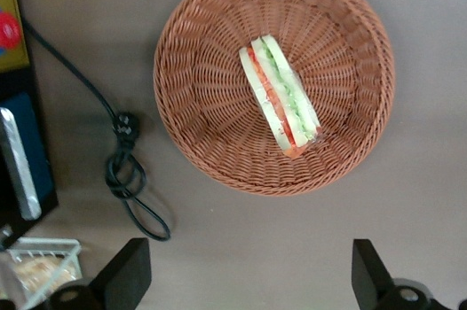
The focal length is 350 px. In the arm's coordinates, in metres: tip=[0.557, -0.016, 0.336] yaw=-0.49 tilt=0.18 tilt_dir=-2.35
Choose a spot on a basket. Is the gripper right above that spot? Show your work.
Basket: at (193, 75)
Spot straight below the gripper: (277, 112)
Gap right in the picture: about -0.118 m
Gap up in the picture: about 0.024 m
Picture right, in the arm's axes = (cos(yaw), sin(yaw)) = (cos(-0.49), sin(-0.49)) = (0.882, -0.471)
Picture up, in the arm's axes = (-sin(yaw), cos(yaw)) = (0.471, 0.882)
Move = gap right * picture right + gap up * picture up = -0.118 * (0.882, -0.471) + 0.024 * (0.471, 0.882) = (-0.093, 0.077) m
Target = tip + move = (0.557, -0.016) + (-0.093, 0.077) = (0.464, 0.061) m
Length of the move = sqrt((-0.093)^2 + 0.077^2) = 0.121 m
Lined up (within 0.02 m)? 0.121 >= 0.02, so no
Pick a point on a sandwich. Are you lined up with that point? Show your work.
Sandwich: at (279, 95)
Spot straight below the gripper: (277, 112)
Gap right in the picture: about 0.001 m
Gap up in the picture: about 0.017 m
Picture right, in the arm's axes = (cos(yaw), sin(yaw)) = (cos(-0.49), sin(-0.49)) = (0.882, -0.471)
Picture up, in the arm's axes = (-sin(yaw), cos(yaw)) = (0.471, 0.882)
Move = gap right * picture right + gap up * picture up = 0.001 * (0.882, -0.471) + 0.017 * (0.471, 0.882) = (0.009, 0.015) m
Target = tip + move = (0.557, -0.016) + (0.009, 0.015) = (0.566, -0.001) m
Length of the move = sqrt(0.009^2 + 0.015^2) = 0.017 m
Lined up (within 0.02 m)? 0.017 < 0.02, so yes
